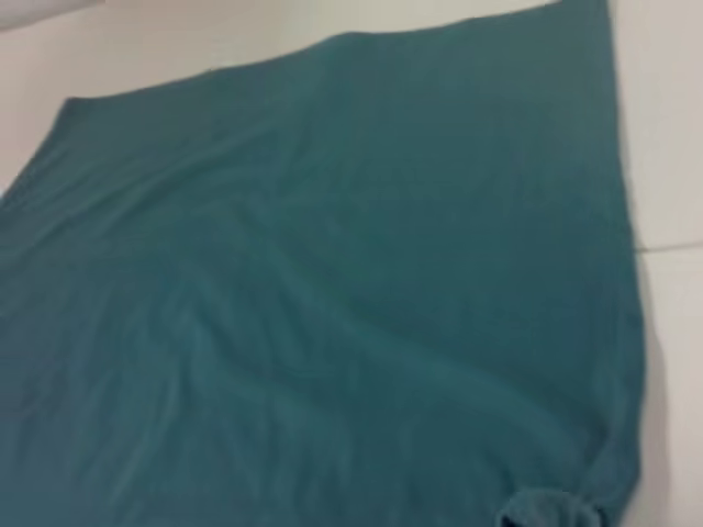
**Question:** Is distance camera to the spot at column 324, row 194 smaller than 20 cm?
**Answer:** no

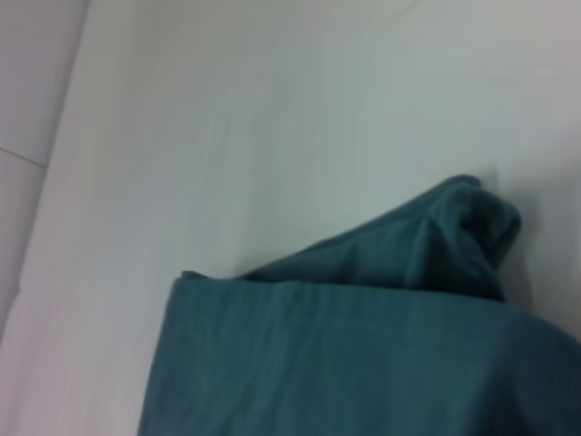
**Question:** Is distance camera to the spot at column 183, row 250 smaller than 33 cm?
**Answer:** no

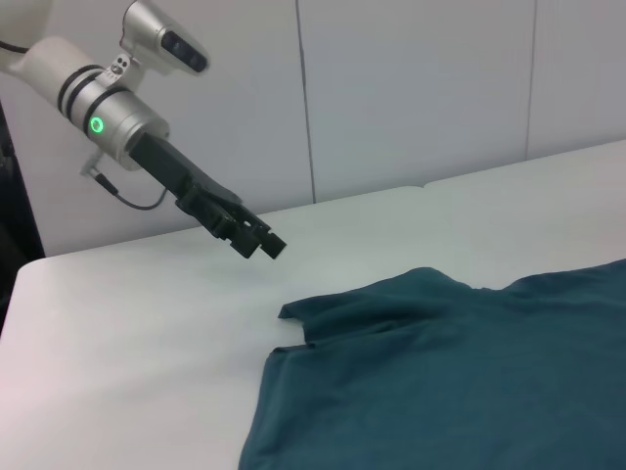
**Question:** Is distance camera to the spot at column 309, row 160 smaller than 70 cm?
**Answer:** no

